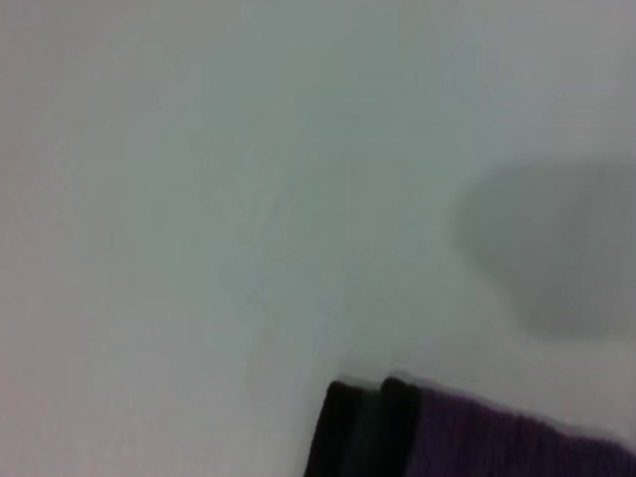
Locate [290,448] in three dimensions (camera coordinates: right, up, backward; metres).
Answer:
(-0.008, -0.062, -0.222)

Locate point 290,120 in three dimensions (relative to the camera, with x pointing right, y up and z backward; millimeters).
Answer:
(-9, 40, -247)

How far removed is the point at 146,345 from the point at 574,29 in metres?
0.177

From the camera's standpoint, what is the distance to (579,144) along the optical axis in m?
0.244

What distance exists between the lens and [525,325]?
230 millimetres

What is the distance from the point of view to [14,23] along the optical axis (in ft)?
0.845

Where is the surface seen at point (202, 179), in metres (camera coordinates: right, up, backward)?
(-0.038, 0.019, -0.243)

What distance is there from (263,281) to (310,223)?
24 millimetres

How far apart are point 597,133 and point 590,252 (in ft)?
0.133

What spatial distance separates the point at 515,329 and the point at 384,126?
78 millimetres

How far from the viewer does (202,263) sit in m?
0.236

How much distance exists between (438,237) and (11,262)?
0.136m

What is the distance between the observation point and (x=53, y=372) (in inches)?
8.99

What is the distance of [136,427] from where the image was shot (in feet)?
0.735

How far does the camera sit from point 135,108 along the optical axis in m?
0.249

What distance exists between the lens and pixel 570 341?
0.752ft

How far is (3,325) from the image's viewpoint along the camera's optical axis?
0.232m

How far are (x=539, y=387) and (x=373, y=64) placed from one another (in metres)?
0.118
